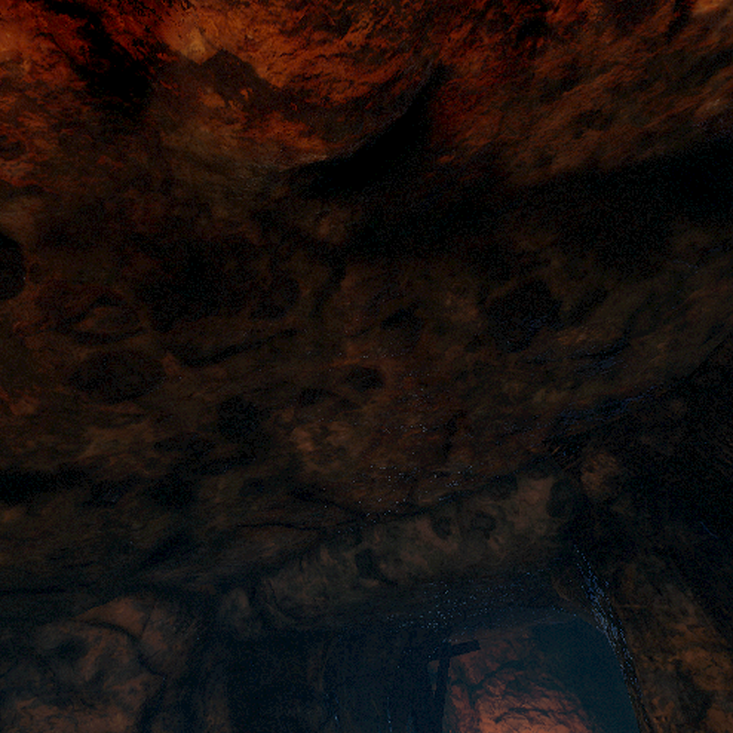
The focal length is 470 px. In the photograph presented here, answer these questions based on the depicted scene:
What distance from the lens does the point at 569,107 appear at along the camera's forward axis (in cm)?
215

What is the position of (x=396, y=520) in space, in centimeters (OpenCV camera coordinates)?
(39, 206, 632)

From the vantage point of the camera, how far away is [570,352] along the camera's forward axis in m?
3.91

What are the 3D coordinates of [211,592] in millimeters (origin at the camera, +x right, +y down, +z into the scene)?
(-2440, 3549, 7217)

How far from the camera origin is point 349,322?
3.16m

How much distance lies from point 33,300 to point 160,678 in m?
6.72

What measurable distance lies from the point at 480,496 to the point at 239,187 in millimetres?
4990

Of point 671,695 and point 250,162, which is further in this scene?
point 671,695

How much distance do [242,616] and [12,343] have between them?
627cm

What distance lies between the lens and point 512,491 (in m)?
5.77

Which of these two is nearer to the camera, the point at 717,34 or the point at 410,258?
the point at 717,34

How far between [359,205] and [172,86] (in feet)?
3.48

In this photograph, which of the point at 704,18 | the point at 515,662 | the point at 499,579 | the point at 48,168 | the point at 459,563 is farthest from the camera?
the point at 515,662

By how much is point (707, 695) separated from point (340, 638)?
5983mm

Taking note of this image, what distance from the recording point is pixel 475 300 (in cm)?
327

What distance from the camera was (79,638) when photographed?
230 inches

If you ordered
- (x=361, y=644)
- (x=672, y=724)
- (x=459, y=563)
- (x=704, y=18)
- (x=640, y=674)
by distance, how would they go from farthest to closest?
(x=361, y=644) → (x=459, y=563) → (x=640, y=674) → (x=672, y=724) → (x=704, y=18)

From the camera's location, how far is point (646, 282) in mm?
3408

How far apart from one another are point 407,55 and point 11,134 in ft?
4.34

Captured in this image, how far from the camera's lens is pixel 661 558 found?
185 inches

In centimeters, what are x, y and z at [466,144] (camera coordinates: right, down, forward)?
(46, -102, 226)

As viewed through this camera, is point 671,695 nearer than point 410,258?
No

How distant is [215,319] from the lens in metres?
2.69
